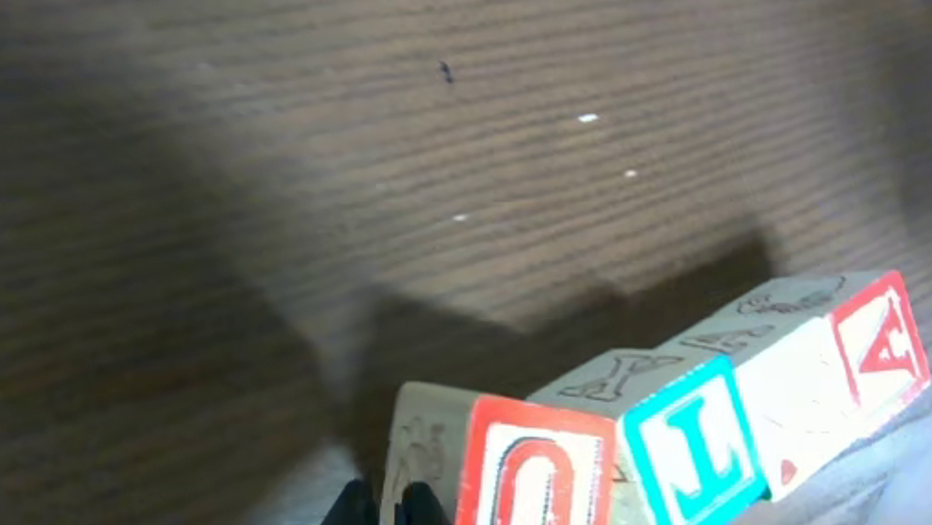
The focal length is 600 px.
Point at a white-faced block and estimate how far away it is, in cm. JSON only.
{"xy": [512, 457], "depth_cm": 9.5}
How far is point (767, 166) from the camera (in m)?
0.166
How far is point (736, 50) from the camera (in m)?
0.164
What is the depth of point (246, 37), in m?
0.113
